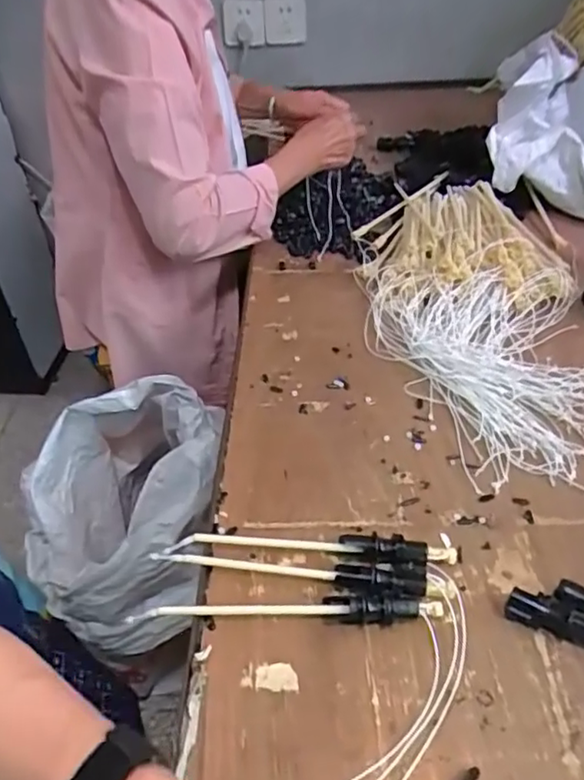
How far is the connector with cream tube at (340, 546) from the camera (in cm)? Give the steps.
Edges: (180, 541), (456, 550)
Physical size ≈ 21.3 cm
Apparent size = √((456 - 180)² + (550 - 541)²) = 276 px
Focal length ≈ 610 px
Depth = focal length × physical size / apparent size = 610 × 21.3 / 276 = 47.1 cm
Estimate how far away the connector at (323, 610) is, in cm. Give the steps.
Edges: (130, 616), (443, 616)
Physical size ≈ 22.5 cm
Apparent size = 443 - 130 = 313 px
Depth = focal length × physical size / apparent size = 610 × 22.5 / 313 = 43.8 cm
